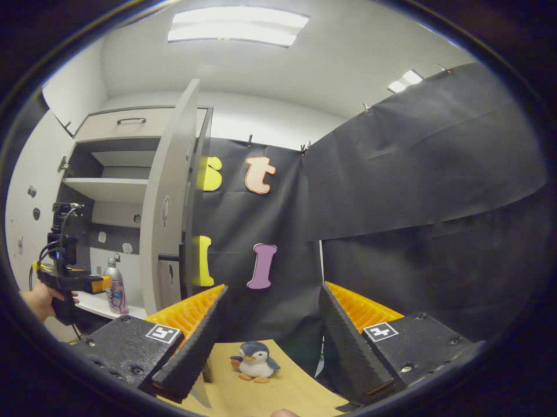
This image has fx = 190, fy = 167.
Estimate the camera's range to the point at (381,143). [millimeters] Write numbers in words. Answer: Seven hundred three millimetres.
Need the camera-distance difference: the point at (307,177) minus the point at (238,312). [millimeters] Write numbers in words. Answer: Three hundred eighty-four millimetres.
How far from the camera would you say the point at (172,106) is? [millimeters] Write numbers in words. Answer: Five hundred thirteen millimetres.
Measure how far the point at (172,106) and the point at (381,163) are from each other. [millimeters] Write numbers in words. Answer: Eight hundred eighty-seven millimetres.
